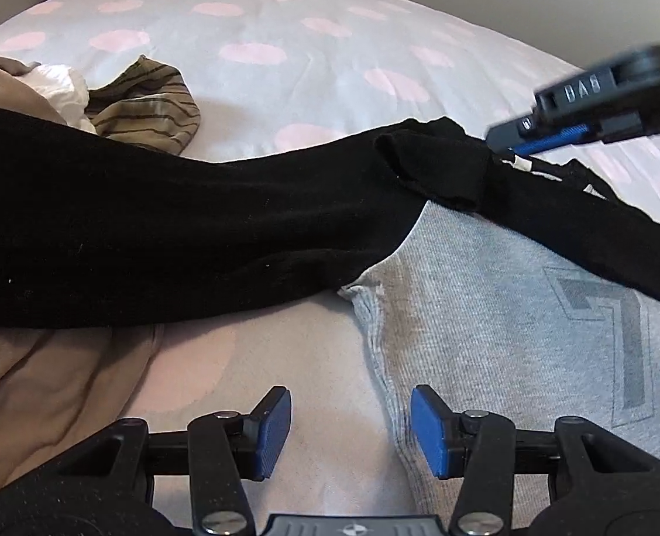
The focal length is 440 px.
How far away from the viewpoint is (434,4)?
155.3 centimetres

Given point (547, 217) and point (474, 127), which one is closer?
point (547, 217)

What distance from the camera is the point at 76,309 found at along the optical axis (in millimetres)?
140

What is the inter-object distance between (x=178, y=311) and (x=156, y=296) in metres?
0.01

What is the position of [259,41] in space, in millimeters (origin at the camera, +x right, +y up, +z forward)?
(-81, 252, 437)

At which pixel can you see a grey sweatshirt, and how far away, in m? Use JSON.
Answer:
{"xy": [497, 323], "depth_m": 0.226}

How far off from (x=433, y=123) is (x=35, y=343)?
0.33m

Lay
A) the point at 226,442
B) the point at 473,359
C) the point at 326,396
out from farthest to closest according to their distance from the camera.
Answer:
the point at 473,359
the point at 326,396
the point at 226,442

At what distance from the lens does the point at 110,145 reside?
16.8 centimetres

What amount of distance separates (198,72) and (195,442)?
35.2cm

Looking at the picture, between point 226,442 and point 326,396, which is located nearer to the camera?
point 226,442

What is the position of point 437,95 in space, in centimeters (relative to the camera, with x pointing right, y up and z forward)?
(11.4, 18.9, 43.7)

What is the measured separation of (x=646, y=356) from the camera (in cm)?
23.8

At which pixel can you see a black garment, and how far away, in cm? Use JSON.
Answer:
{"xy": [116, 229], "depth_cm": 15.7}

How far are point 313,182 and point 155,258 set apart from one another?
0.382 feet

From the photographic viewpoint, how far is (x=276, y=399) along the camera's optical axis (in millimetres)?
128

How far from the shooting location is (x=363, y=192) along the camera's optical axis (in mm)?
255

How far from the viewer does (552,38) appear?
159.5 cm

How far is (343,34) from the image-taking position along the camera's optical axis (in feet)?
1.71
